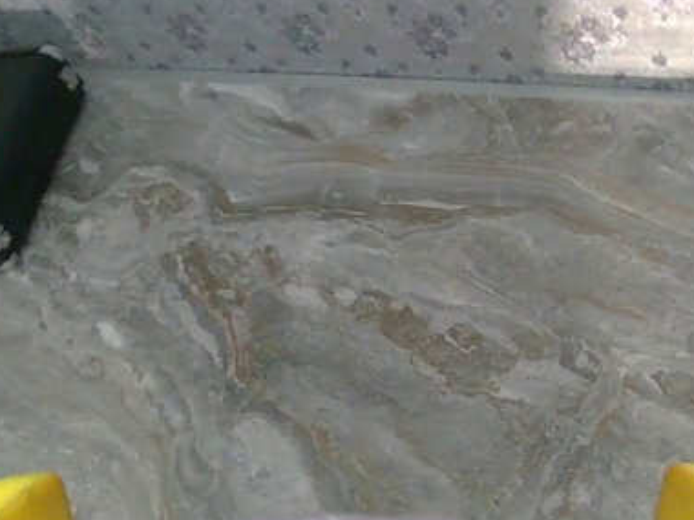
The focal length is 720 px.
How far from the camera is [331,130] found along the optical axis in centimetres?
59.6

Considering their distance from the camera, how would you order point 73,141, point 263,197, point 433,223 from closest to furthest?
point 433,223
point 263,197
point 73,141

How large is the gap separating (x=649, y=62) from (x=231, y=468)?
42.5 centimetres

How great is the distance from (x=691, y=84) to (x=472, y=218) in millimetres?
201

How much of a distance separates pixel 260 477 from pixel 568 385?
206 millimetres

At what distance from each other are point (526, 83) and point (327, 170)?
18.0 centimetres

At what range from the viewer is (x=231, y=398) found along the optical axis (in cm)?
50.2

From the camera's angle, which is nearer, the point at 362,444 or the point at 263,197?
the point at 362,444

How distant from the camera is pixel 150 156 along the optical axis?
63.5 centimetres

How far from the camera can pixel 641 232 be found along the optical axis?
1.580ft

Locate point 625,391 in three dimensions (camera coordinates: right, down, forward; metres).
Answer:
(0.171, 0.080, 0.436)

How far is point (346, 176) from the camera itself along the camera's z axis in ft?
1.87

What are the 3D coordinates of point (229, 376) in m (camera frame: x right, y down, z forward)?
(-0.083, 0.083, 0.510)

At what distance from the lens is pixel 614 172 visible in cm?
50.9

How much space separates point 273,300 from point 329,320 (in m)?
0.05

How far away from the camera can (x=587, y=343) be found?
1.496 feet

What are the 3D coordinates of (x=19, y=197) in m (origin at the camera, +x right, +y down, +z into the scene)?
(-0.277, -0.053, 0.603)

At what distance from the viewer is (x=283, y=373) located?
501 millimetres

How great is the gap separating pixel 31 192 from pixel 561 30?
459 millimetres

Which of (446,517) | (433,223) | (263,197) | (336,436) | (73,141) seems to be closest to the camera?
(446,517)

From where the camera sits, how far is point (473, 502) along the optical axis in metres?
0.43

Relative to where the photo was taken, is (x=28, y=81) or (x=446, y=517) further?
(x=28, y=81)

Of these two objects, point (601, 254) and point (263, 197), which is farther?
point (263, 197)
